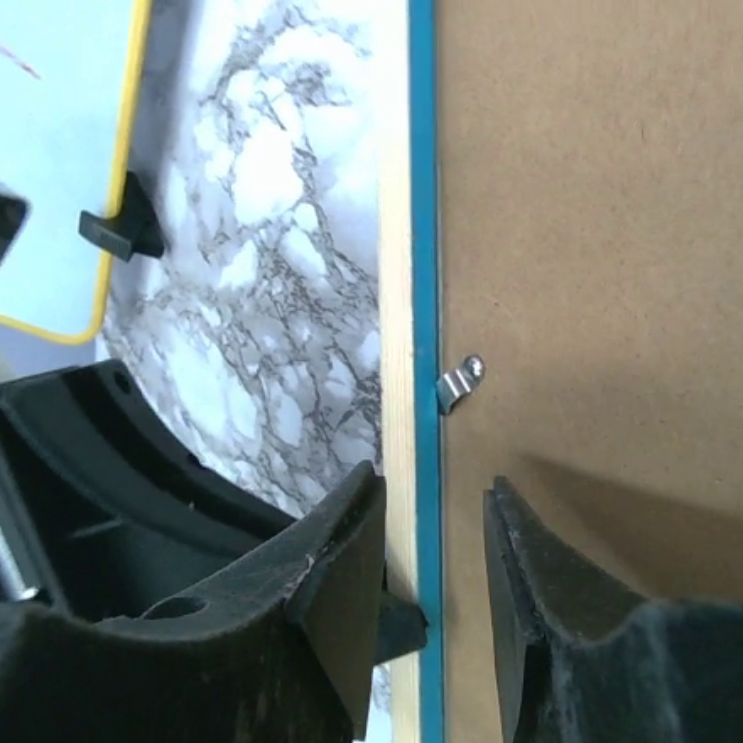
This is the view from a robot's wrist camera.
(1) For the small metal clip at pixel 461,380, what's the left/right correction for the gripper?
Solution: Lining my fingers up with the small metal clip at pixel 461,380 takes a sideways move of 7 millimeters right.
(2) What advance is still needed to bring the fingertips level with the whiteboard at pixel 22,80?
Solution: Only counting the approach direction, the whiteboard is forward of the fingertip plane by 225 millimeters.
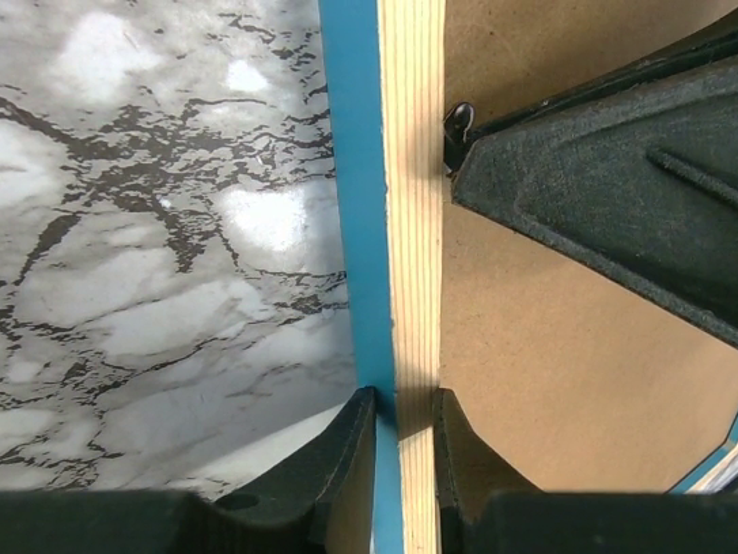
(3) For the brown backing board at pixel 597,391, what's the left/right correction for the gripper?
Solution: Lining my fingers up with the brown backing board at pixel 597,391 takes a sideways move of 81 millimeters right.
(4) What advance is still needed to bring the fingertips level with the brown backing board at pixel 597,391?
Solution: Only counting the approach direction, the brown backing board at pixel 597,391 is forward of the fingertip plane by 49 millimeters.
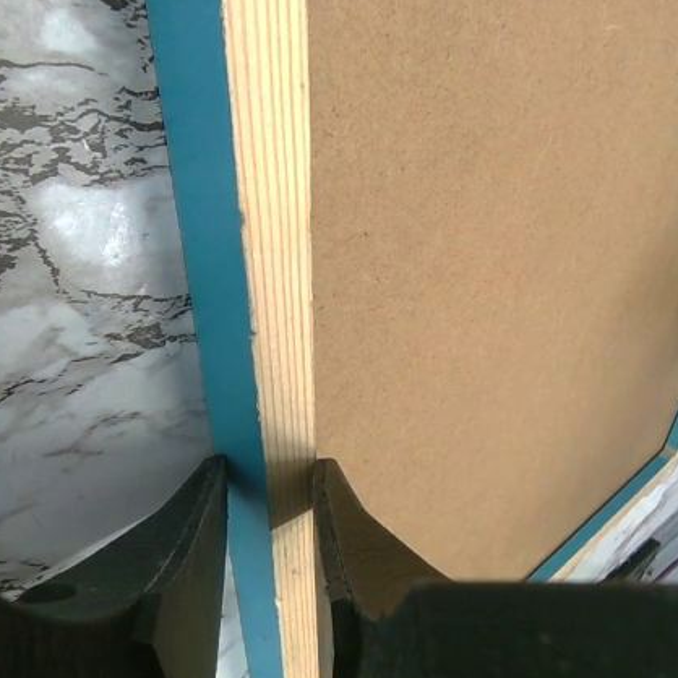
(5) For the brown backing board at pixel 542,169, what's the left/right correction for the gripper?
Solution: Lining my fingers up with the brown backing board at pixel 542,169 takes a sideways move of 75 millimeters right.
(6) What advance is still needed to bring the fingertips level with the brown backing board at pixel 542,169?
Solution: Only counting the approach direction, the brown backing board at pixel 542,169 is forward of the fingertip plane by 80 millimeters.
